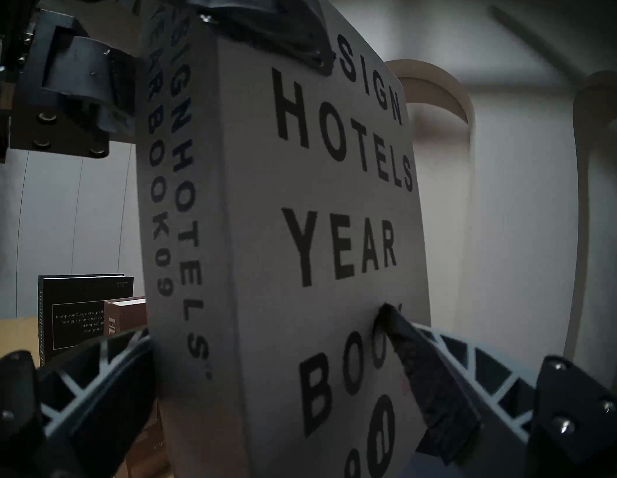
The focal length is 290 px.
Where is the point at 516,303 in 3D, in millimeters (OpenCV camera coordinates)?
(944, 289, 1219)

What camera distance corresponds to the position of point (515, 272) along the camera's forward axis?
4.043ft

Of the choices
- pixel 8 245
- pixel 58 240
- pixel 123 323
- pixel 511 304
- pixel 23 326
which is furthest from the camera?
pixel 58 240

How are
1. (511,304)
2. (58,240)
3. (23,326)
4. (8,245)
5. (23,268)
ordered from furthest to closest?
(58,240), (23,268), (8,245), (511,304), (23,326)

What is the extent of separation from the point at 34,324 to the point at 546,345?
2.075 meters

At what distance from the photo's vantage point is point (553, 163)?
119.3 centimetres

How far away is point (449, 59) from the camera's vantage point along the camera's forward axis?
1.398 metres

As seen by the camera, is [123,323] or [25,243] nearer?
[123,323]

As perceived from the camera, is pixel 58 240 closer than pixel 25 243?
No

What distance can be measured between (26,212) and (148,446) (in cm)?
202.9

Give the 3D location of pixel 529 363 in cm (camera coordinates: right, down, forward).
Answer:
(101.6, 55.9, 116.7)

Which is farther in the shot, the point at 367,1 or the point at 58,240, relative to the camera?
the point at 58,240

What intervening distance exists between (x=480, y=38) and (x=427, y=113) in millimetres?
490

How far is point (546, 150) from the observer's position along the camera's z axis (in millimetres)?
1207

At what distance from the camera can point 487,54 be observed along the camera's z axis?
1325 mm

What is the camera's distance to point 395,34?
151.0 centimetres

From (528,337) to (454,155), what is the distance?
38.72 inches

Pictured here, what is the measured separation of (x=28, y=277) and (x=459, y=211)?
2.694 metres

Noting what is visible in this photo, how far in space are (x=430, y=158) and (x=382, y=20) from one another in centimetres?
86.8

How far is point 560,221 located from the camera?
1.170 metres

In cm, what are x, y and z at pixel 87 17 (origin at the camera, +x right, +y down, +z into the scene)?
(-163.3, -168.6, 162.4)

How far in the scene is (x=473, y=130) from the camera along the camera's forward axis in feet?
4.520

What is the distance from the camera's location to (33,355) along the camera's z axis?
1.947ft
